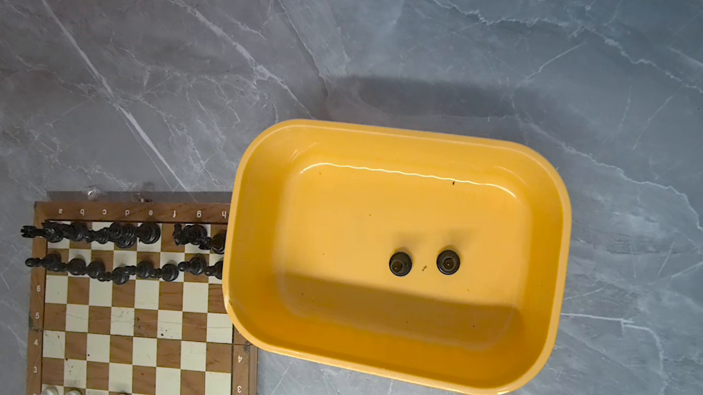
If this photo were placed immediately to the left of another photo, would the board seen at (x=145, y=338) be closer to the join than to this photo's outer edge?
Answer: no
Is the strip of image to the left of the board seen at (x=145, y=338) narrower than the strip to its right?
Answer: yes
